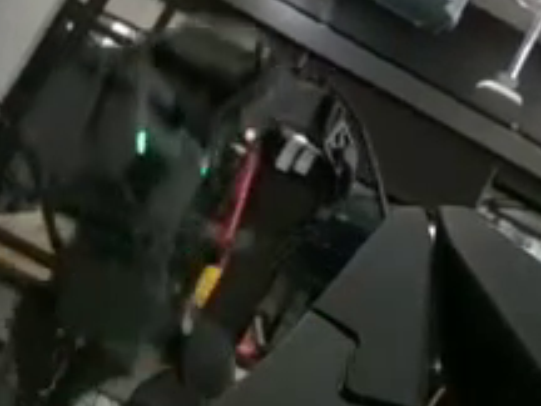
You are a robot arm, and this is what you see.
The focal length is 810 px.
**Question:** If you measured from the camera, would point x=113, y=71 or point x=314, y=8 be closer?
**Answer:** I'd say point x=113, y=71.

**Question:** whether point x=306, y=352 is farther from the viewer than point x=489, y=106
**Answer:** nope

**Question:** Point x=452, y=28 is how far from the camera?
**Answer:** Somewhere near 3.50m.

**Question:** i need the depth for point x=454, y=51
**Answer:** 3.53m, roughly.

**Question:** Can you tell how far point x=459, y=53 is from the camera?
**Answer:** Roughly 3.53m.

